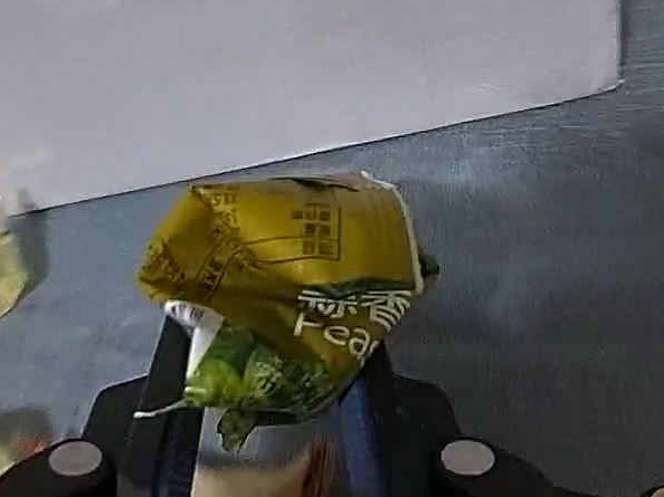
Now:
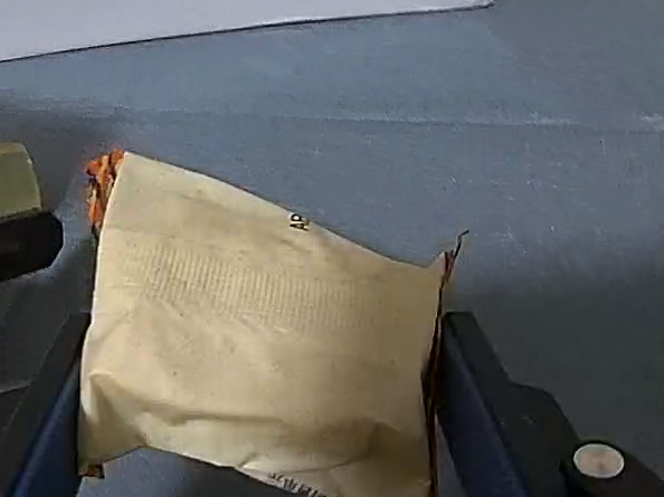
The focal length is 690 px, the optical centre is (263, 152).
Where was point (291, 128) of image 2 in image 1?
hidden
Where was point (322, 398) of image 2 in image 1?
out of view
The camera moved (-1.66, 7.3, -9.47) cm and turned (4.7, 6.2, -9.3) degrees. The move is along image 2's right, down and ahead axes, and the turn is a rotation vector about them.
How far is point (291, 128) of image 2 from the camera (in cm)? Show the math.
Same point in image 1: hidden, so can't triangulate
Estimated depth ≈ 24.8 cm
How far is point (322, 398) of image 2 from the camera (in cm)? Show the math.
Same point in image 1: out of view, so can't triangulate
Estimated depth ≈ 10.1 cm
